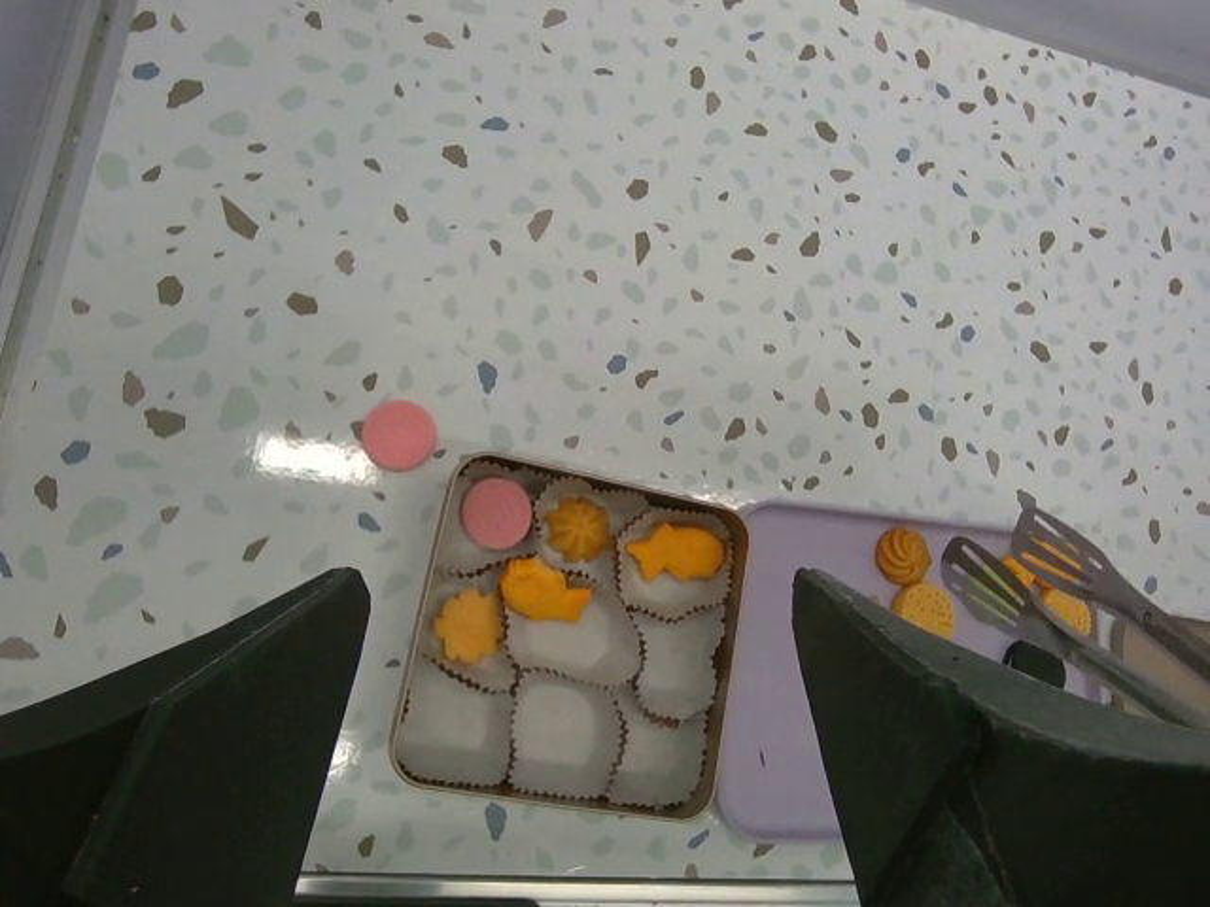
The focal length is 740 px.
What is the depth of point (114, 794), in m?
0.07
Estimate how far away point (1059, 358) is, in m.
0.61
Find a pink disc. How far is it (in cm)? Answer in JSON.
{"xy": [498, 518], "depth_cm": 44.9}
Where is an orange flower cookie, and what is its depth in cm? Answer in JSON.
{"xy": [900, 556], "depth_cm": 52.4}
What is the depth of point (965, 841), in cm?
8.0
